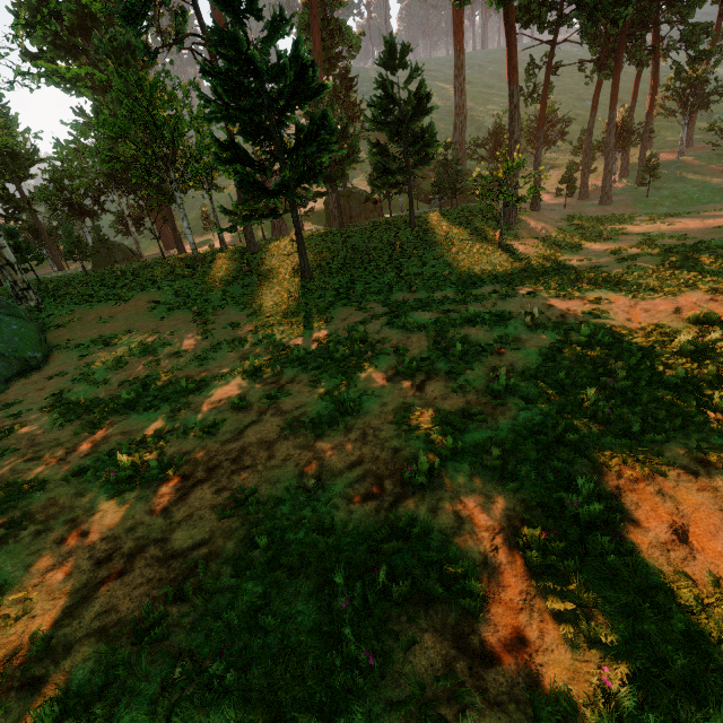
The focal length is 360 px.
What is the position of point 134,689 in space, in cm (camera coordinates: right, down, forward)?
(-268, 388, 428)

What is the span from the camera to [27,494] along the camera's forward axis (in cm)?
761

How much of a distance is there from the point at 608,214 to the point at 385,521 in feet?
118

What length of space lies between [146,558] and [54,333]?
55.2ft

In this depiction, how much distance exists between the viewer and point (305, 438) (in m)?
8.43

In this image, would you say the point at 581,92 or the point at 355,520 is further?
the point at 581,92

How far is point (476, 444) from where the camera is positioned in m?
7.30

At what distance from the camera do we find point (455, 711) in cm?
362

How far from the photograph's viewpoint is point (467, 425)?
26.0 feet

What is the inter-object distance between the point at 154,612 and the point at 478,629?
4.43 meters

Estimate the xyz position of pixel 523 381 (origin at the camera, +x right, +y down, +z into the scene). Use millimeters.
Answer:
(4152, 506, 9258)

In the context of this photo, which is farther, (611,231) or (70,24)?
(70,24)

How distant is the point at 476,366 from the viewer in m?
10.3

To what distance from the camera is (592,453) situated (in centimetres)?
657

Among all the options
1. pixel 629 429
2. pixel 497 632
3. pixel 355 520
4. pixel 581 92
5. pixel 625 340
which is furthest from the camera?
pixel 581 92

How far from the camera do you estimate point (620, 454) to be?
6.35 metres

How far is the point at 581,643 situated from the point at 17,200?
183 ft

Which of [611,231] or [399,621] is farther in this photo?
[611,231]

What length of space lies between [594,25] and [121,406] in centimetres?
3909

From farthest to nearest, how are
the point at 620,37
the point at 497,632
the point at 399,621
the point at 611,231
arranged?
the point at 620,37
the point at 611,231
the point at 399,621
the point at 497,632

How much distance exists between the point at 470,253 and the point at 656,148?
4436 centimetres

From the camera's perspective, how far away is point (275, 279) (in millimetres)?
21609

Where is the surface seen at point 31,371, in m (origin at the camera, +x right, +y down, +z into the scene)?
(-13.76, 0.40, 15.05)
